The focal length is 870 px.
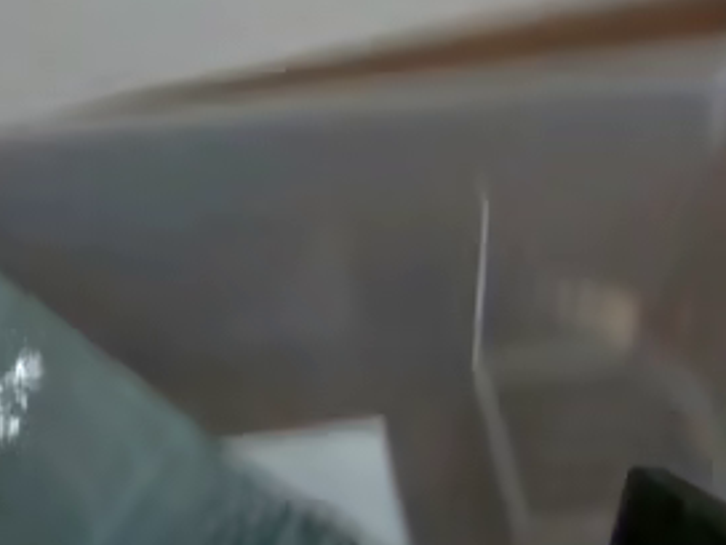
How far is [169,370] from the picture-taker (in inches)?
12.53

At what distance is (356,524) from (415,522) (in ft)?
0.066

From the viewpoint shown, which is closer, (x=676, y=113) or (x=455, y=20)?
(x=676, y=113)

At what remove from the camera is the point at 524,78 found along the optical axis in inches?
10.29

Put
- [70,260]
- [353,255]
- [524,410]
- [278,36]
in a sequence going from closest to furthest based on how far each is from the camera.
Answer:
1. [70,260]
2. [353,255]
3. [524,410]
4. [278,36]

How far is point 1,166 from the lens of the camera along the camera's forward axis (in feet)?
0.783

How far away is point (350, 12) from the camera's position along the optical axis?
471 millimetres

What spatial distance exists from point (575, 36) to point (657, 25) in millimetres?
44

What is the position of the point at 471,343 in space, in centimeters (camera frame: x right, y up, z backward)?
(4.0, -2.7, -35.5)

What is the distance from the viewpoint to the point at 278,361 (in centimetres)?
33.2

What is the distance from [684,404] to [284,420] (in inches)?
5.69

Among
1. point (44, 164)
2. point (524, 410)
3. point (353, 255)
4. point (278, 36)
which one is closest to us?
point (44, 164)

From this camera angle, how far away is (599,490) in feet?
1.060

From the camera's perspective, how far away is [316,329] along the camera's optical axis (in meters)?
0.326

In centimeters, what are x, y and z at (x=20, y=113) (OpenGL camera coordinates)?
(-18.4, 8.5, -43.9)

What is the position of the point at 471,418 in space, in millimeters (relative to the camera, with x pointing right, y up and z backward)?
(38, -53, -338)

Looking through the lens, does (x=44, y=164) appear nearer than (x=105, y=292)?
Yes

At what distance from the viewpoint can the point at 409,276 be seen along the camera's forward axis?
1.046 ft

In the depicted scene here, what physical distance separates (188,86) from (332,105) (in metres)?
0.231

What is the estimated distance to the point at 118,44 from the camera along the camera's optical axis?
1.418 feet

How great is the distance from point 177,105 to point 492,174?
223 millimetres

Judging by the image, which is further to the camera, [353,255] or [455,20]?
[455,20]

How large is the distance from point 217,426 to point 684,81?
0.658 ft
